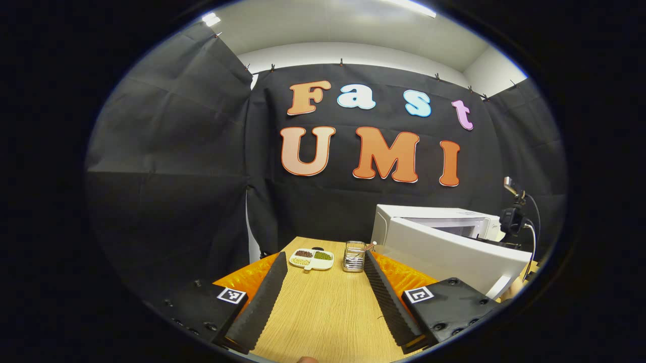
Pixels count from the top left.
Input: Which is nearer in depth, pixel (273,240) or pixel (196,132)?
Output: pixel (196,132)
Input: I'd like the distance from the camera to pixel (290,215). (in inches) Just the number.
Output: 35.0
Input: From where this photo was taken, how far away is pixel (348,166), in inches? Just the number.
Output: 32.2
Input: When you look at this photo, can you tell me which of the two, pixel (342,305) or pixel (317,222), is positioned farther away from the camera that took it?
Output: pixel (317,222)
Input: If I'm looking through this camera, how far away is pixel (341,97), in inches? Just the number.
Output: 33.4
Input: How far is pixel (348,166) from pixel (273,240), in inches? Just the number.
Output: 27.2
